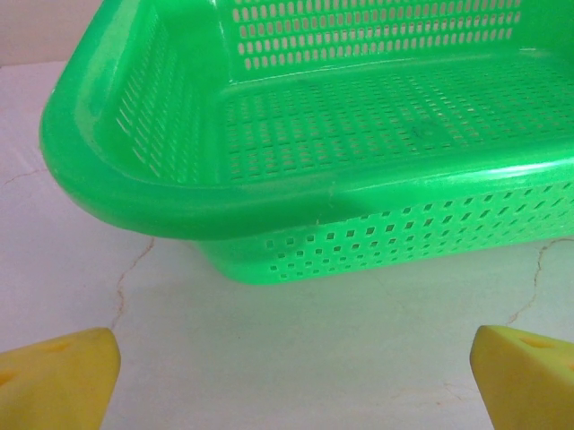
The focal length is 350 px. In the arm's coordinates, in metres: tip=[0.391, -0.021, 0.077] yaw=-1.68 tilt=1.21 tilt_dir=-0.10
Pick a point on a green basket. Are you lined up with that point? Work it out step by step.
Green basket: pixel (309, 138)
Going straight down, the gripper lands at: (299, 411)
Error right in the image ~ 0.012 m
Error up in the image ~ 0.169 m
Image right, in the arm's axes = (cos(yaw), sin(yaw)) = (cos(-1.68), sin(-1.68)) = (-0.109, -0.994)
Image up, in the arm's axes = (-sin(yaw), cos(yaw)) = (0.994, -0.109)
Move = error right * image right + error up * image up = 0.012 * (-0.109, -0.994) + 0.169 * (0.994, -0.109) = (0.167, -0.030) m
Goal = tip + move = (0.391, -0.021) + (0.167, -0.030) = (0.558, -0.051) m
Distance to move = sqrt(0.167**2 + (-0.030)**2) = 0.170 m
Lined up (within 0.02 m)? 0.170 >= 0.02, so no
